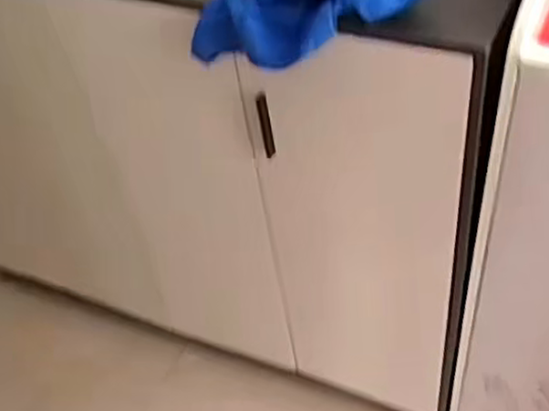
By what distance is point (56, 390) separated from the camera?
174.4cm

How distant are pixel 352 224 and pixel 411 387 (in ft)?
1.164

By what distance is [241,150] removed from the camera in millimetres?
1172

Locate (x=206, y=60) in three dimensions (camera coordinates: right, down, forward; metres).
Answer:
(-0.081, -0.173, 0.853)

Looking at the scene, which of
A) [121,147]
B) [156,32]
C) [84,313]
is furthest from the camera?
[84,313]

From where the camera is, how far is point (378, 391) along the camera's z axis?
1.370 meters

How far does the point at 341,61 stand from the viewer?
3.604ft

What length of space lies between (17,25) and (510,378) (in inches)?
38.45

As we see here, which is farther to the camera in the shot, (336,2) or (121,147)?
(121,147)

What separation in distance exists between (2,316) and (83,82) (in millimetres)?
1024

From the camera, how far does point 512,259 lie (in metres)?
1.059

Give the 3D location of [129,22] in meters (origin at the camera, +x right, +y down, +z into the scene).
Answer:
(-0.226, -0.287, 1.129)

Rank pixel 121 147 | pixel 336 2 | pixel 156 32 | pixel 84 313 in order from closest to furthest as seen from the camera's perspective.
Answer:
pixel 336 2 < pixel 156 32 < pixel 121 147 < pixel 84 313

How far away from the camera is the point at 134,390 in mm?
1716

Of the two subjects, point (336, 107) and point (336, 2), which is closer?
point (336, 2)

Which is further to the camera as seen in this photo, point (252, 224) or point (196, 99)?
point (252, 224)

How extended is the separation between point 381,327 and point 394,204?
275 mm

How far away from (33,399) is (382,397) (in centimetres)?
90.2

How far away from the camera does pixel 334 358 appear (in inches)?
55.11

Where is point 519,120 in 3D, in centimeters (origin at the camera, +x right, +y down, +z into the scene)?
(36.8, -12.6, 103.8)

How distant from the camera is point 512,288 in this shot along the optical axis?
1063mm

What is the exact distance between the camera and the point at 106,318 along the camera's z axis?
1883 millimetres

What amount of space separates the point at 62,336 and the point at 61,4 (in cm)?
102.2
